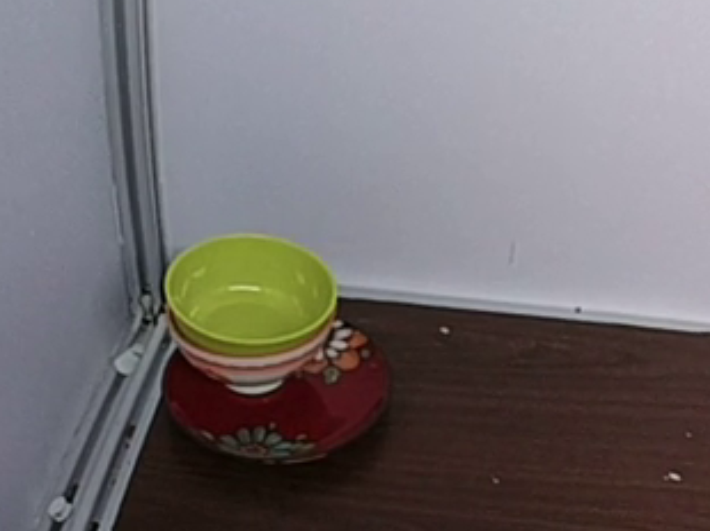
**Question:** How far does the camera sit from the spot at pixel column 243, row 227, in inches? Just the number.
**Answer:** 25.3

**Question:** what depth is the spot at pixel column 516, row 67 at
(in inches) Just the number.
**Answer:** 21.6

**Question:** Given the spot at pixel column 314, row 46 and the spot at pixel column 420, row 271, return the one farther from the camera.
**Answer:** spot at pixel column 420, row 271

